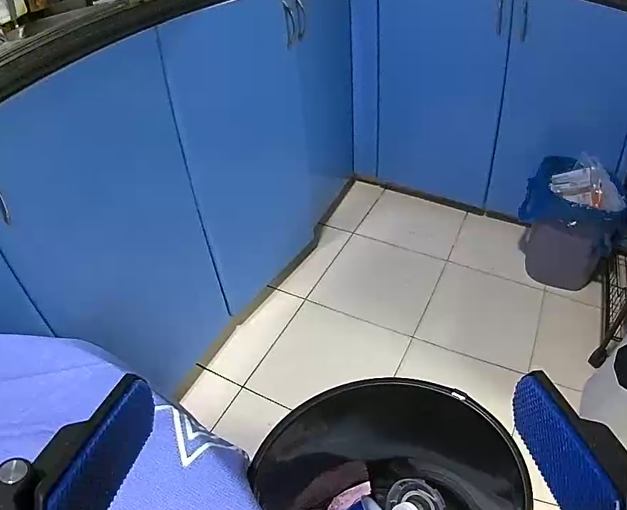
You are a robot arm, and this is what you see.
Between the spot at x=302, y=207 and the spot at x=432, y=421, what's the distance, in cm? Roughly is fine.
87
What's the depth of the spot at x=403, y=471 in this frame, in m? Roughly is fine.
0.47
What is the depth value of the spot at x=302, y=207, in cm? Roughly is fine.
118
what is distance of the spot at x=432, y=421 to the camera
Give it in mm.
374
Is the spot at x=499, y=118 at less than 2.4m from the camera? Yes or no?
Yes.
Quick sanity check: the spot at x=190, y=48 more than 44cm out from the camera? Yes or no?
Yes.
